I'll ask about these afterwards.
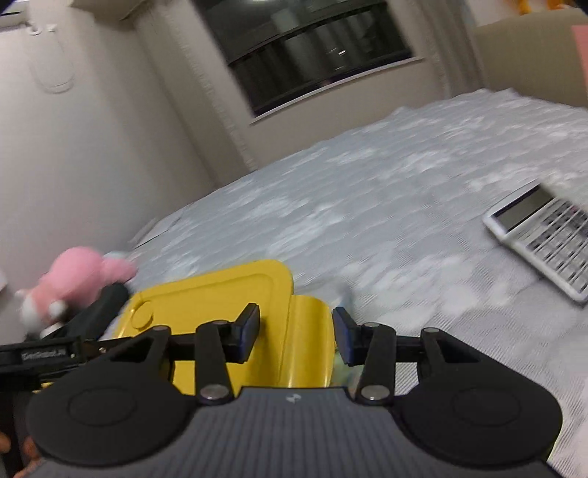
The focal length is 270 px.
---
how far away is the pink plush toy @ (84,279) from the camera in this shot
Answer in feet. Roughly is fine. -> 2 ft
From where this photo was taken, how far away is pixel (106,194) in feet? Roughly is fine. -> 4 ft
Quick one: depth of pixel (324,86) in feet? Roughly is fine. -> 6 ft
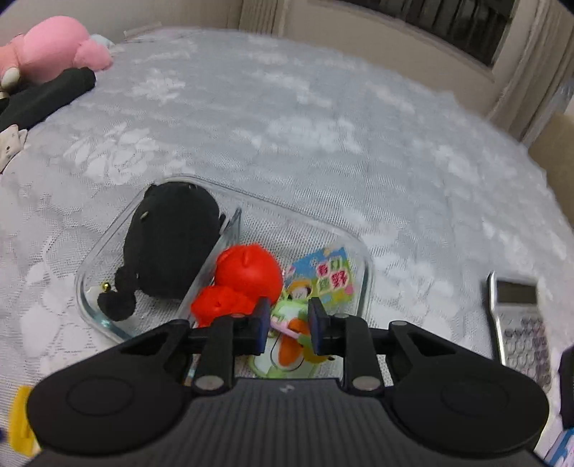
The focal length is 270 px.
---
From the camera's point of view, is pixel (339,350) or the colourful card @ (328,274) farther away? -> the colourful card @ (328,274)
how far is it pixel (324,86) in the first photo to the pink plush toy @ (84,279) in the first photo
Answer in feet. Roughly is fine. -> 6 ft
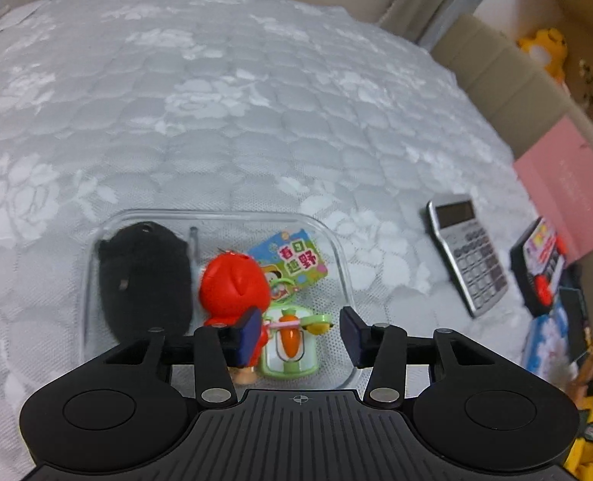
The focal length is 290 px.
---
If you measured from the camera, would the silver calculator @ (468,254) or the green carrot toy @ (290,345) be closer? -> the green carrot toy
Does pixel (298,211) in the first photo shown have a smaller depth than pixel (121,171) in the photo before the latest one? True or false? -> false
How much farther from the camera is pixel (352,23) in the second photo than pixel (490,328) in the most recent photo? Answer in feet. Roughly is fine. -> 3 ft
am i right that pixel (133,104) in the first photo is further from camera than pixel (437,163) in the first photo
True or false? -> true
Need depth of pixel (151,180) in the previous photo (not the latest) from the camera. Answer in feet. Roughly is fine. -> 1 ft
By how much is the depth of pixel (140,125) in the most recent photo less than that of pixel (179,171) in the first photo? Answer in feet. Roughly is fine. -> 5 ft
